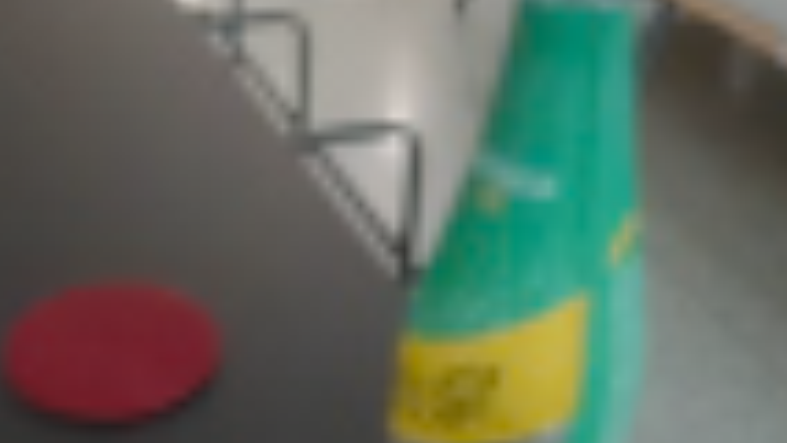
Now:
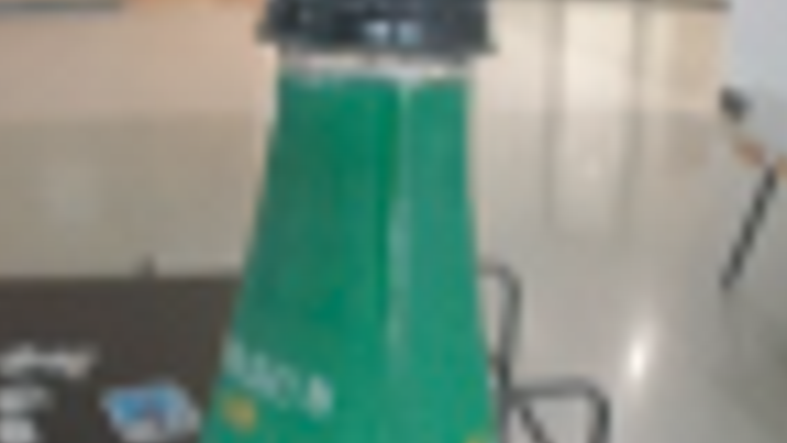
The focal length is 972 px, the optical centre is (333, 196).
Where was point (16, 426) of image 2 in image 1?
out of view
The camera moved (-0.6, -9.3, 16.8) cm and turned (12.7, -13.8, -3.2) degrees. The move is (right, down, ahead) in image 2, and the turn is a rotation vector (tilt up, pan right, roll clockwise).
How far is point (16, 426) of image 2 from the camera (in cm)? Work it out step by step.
Same point in image 1: out of view, so can't triangulate
Depth by eye ~ 55.5 cm
